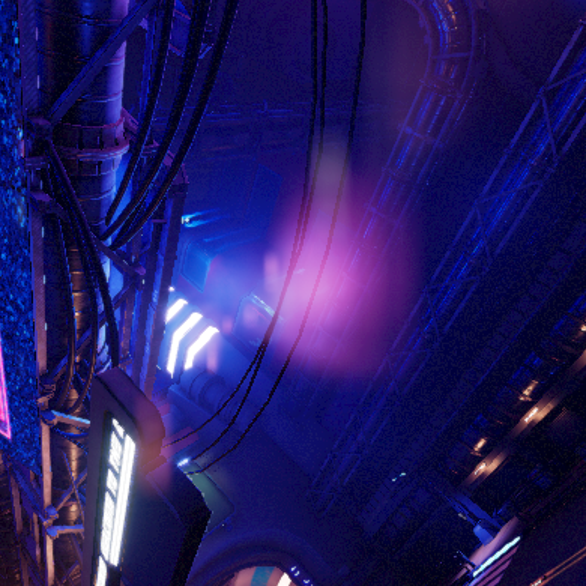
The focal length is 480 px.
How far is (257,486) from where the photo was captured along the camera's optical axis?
3823 cm

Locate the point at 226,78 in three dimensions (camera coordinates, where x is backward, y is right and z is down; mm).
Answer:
(-52014, -7399, -22554)

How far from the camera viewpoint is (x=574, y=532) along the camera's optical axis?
60.3 feet

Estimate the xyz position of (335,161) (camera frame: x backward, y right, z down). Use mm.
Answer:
(-43932, 3483, -11431)

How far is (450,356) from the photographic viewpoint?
29.0 m

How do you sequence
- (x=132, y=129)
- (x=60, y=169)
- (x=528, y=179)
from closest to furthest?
(x=60, y=169) < (x=132, y=129) < (x=528, y=179)

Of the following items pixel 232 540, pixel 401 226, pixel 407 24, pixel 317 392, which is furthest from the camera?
pixel 407 24

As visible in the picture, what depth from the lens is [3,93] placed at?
5993 mm

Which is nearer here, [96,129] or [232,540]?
[96,129]

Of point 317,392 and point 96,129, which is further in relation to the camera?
point 317,392

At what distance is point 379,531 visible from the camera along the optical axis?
36037 mm

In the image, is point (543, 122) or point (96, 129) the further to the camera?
point (543, 122)

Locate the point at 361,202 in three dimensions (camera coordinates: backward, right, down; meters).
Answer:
(-43.30, 5.64, -7.73)

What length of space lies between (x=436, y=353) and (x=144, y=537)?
27.2 meters

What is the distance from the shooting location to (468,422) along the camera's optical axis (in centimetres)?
2896

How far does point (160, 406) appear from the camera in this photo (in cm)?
4386

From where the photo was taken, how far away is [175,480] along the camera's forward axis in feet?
14.2

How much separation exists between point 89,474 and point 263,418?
117 feet

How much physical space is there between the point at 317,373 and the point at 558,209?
68.5ft

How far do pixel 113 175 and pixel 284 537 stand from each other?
35.4m

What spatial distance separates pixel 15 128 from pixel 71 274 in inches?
114

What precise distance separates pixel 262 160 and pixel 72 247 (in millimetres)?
42740

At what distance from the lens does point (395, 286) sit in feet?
142
